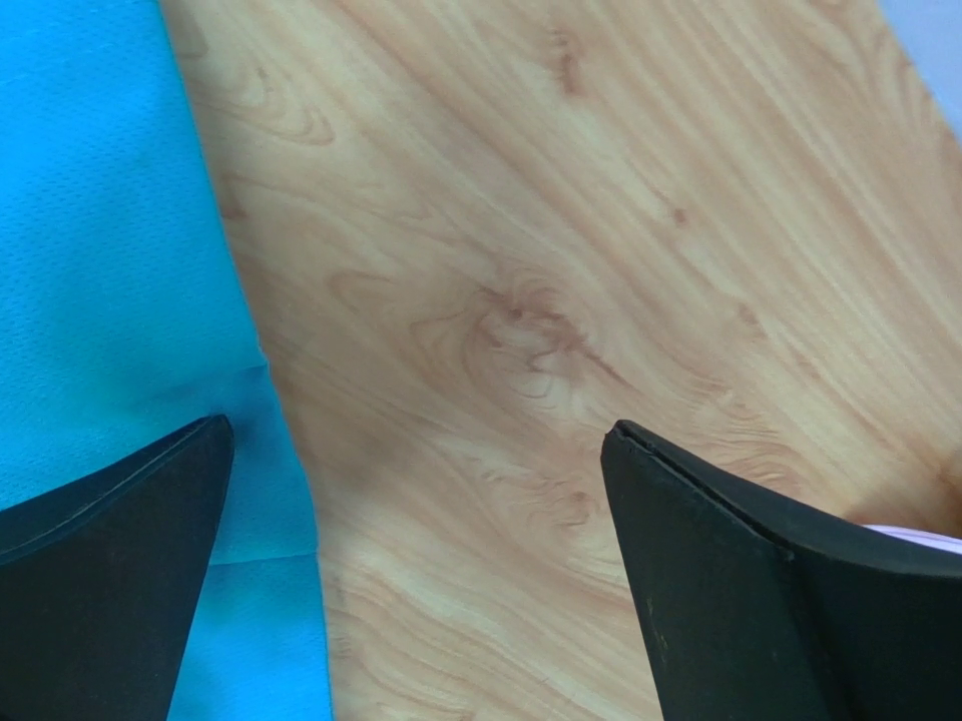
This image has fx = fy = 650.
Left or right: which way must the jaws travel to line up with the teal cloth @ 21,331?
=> Left
